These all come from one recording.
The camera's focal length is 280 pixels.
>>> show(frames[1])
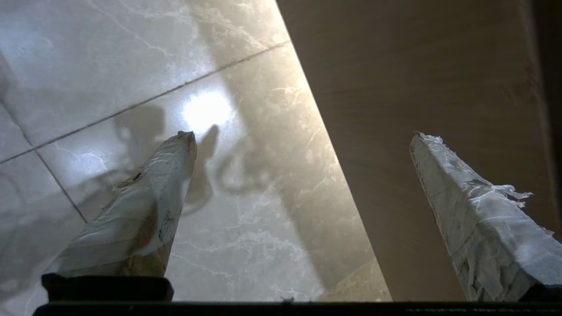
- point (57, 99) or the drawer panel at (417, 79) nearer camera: drawer panel at (417, 79)
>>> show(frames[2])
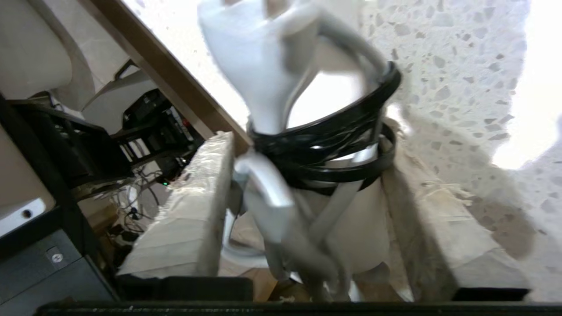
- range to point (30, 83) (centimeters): 109
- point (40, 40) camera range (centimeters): 117
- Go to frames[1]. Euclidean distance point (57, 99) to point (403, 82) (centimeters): 51
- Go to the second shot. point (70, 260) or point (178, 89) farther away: point (178, 89)
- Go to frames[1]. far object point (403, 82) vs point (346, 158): point (346, 158)
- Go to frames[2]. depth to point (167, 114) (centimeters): 91
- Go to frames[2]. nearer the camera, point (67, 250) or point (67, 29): point (67, 250)
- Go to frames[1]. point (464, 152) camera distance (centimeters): 21
